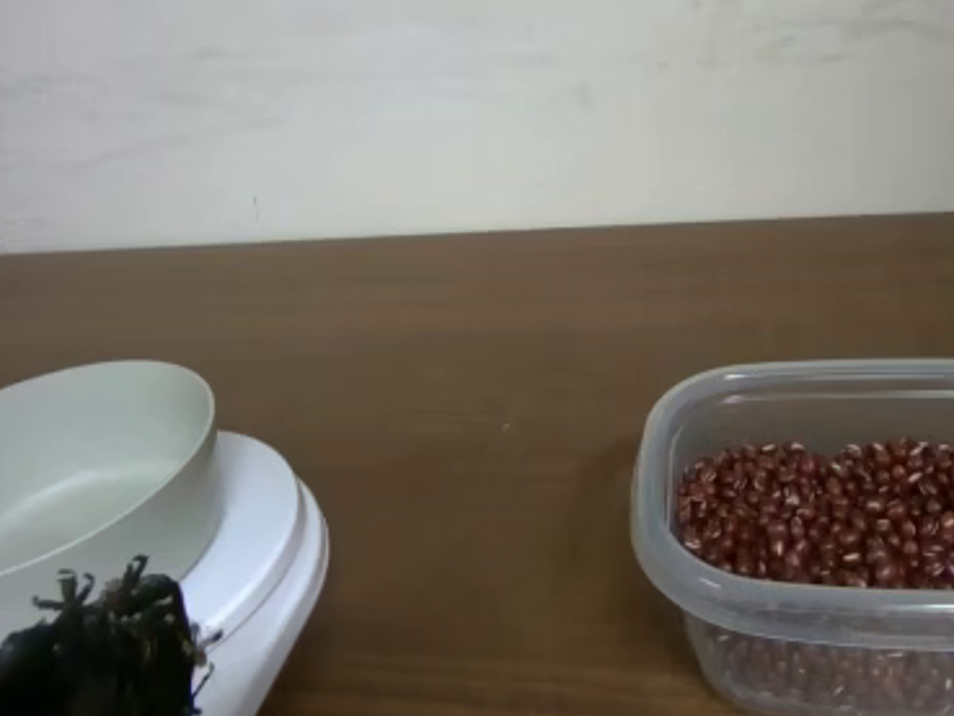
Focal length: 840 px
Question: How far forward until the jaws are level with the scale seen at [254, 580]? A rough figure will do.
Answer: About 16 centimetres.

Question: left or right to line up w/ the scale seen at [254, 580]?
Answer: Left.

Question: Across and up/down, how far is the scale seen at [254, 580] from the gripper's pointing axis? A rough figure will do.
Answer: Left: 12 centimetres; down: 13 centimetres.

